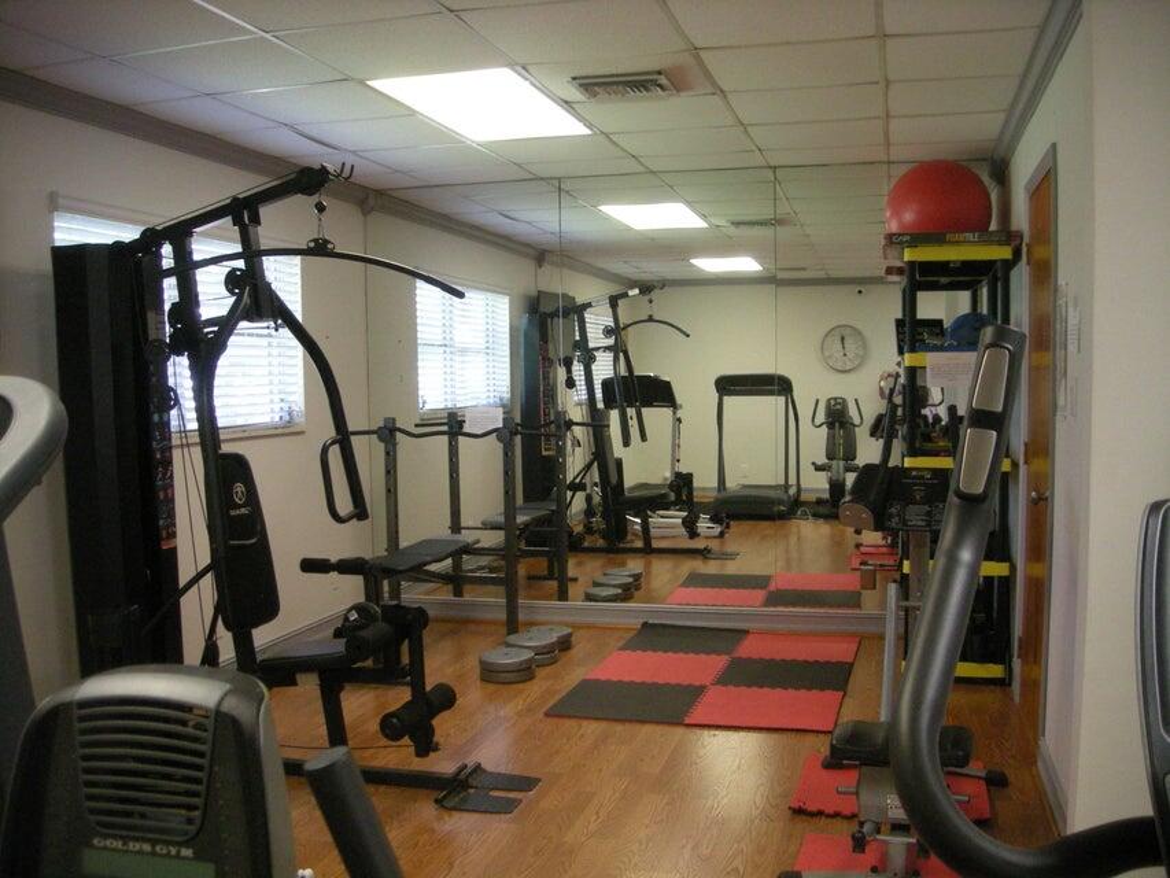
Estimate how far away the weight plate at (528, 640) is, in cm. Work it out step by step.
Endpoints: (505, 638), (558, 645)
True span ≈ 26.2 cm
Span in the image = √((558 − 505)² + (645 − 638)²) = 53 px
Focal length ≈ 1180 px
Distance = focal length × true span ÷ span in the image = 1180 × 26.2 ÷ 53 = 583.3 cm
